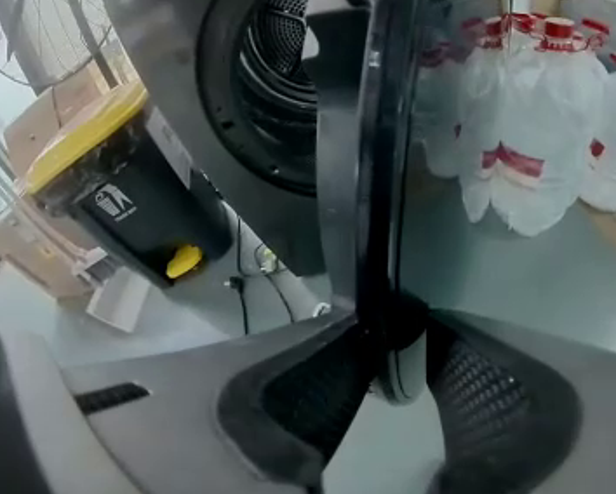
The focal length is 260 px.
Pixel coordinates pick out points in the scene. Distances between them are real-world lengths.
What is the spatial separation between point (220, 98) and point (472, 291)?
0.658 meters

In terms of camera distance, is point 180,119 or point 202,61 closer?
point 202,61

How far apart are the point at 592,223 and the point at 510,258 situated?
1.010ft

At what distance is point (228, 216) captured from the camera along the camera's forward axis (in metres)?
1.055

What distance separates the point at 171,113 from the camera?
1.250 ft

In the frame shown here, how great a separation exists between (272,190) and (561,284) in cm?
70.9

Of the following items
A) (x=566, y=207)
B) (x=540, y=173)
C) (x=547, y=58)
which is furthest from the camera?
(x=566, y=207)

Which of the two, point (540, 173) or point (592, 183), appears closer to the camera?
point (540, 173)

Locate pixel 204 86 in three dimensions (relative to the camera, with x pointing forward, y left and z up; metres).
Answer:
(0.354, 0.167, 0.222)

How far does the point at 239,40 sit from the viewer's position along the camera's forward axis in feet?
1.019

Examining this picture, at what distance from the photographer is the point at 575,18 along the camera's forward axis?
0.519m

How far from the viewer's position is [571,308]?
42.9cm

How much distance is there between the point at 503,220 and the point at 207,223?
89.8cm

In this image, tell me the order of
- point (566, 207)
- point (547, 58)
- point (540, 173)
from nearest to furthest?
point (547, 58) < point (540, 173) < point (566, 207)

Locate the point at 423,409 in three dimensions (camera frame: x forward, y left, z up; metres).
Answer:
(0.516, -0.220, -0.367)

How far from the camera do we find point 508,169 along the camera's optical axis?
471mm

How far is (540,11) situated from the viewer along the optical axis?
626 millimetres

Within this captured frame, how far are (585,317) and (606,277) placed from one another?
0.139 m

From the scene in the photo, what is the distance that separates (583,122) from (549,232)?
35.1 centimetres

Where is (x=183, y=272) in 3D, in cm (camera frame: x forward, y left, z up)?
(91.1, 40.9, -9.1)

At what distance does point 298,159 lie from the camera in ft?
1.691

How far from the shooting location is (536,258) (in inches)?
20.37

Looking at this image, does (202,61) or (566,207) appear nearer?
(202,61)
